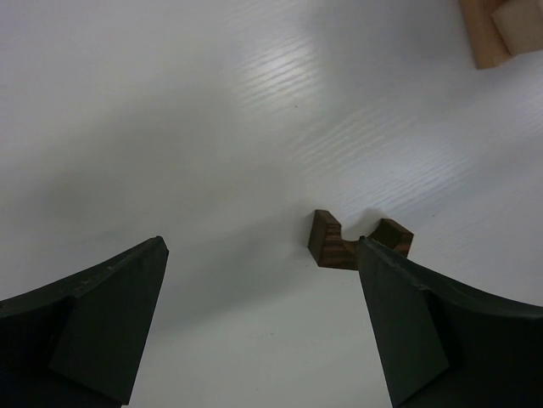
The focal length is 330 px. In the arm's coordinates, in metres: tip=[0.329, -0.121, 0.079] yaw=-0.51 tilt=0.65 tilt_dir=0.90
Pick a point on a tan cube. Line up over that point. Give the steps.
Tan cube: at (519, 17)
Going straight down, the gripper lands at: (250, 207)
Offset right in the picture ~ 0.148 m
Offset up in the picture ~ 0.109 m
Picture right, in the arm's axes = (cos(yaw), sin(yaw)) = (cos(-0.51), sin(-0.51)) = (0.873, -0.488)
Picture up, in the arm's axes = (-sin(yaw), cos(yaw)) = (0.488, 0.873)
Move = offset right * picture right + offset up * picture up = 0.148 * (0.873, -0.488) + 0.109 * (0.488, 0.873) = (0.182, 0.023) m
Target = tip + move = (0.329, -0.121) + (0.182, 0.023) = (0.511, -0.098) m
Distance to move = sqrt(0.182**2 + 0.023**2) = 0.183 m
Lined up to begin with (within 0.02 m)? 0.183 >= 0.02, so no
